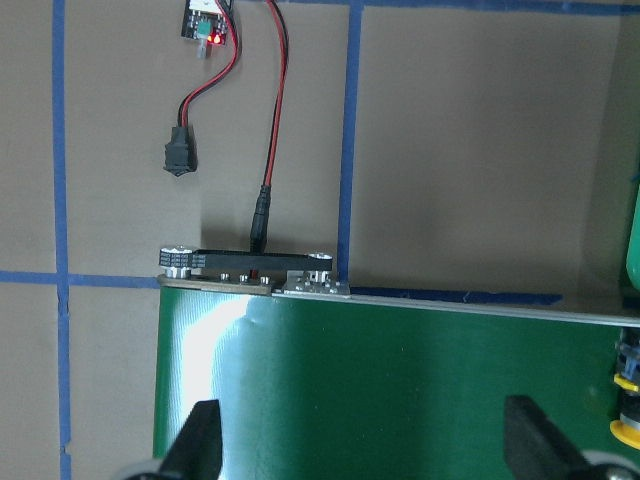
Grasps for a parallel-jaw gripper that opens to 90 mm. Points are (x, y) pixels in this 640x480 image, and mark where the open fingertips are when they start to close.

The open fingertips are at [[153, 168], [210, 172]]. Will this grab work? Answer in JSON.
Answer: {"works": true}

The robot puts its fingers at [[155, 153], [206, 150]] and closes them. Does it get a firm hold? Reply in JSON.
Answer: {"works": true}

